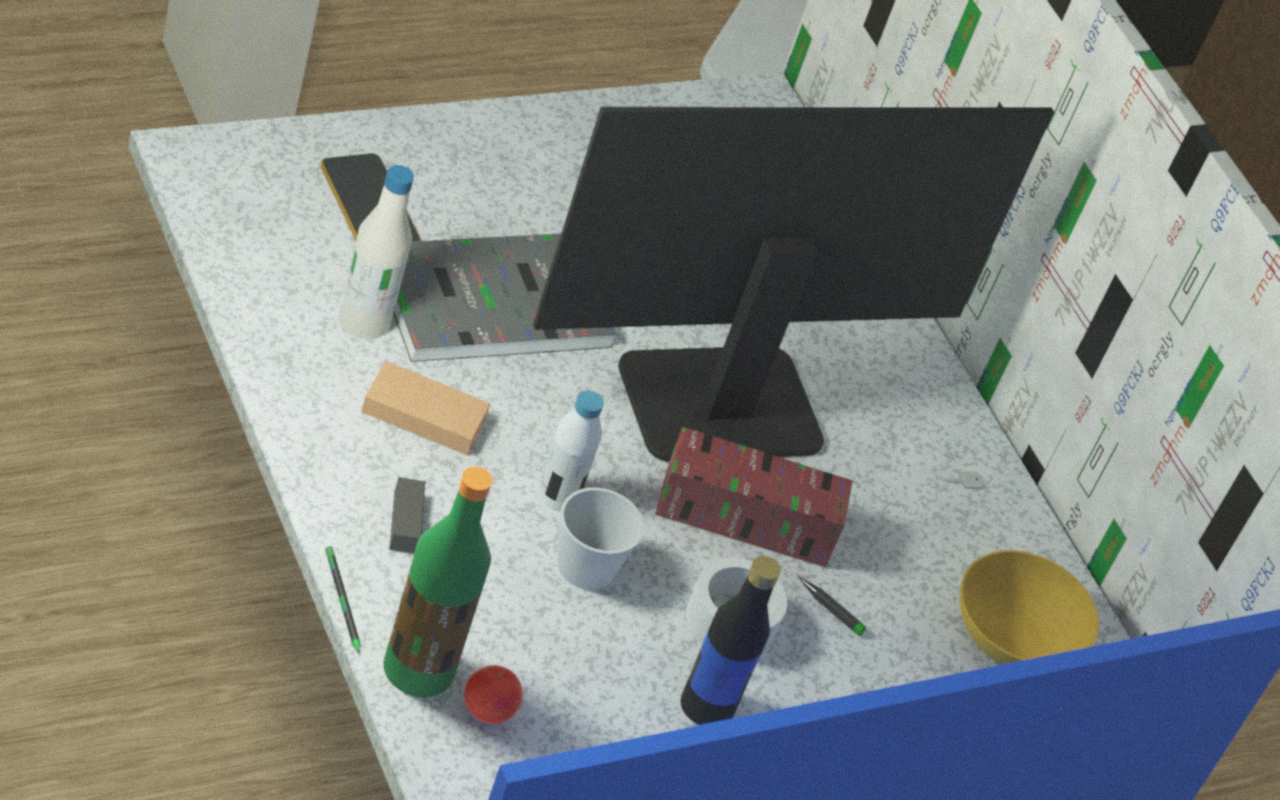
Input: What's the distance to the pen at (343, 597) from the camera position?
A: 6.28 m B: 1.42 m C: 2.99 m
Output: C
Input: The book at (482, 300) is less than 2 m from camera, true?
A: No B: Yes
Output: A
Input: What depth does the camera see the cup at (596, 536) at?
A: 3.12 m B: 8.89 m C: 1.85 m D: 5.27 m
Output: A
Input: Depth estimate for the monitor at (775, 244), please.
A: 3.12 m B: 6.54 m
Output: A
Input: What is the true 3D distance from the pen at (343, 597) to the book at (482, 300)?
A: 0.93 m B: 0.48 m
Output: B
